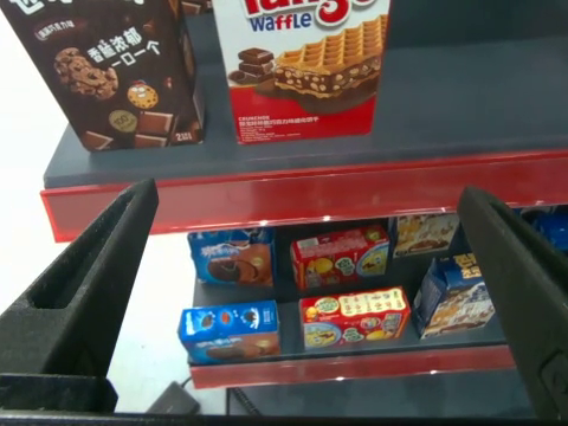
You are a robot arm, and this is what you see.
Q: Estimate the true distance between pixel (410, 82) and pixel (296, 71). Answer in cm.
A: 12 cm
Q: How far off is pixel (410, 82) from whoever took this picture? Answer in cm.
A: 31 cm
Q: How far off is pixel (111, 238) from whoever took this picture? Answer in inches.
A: 4 in
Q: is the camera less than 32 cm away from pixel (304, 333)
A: no
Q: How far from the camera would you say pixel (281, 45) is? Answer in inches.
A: 9 in
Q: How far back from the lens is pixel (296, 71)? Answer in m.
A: 0.24 m
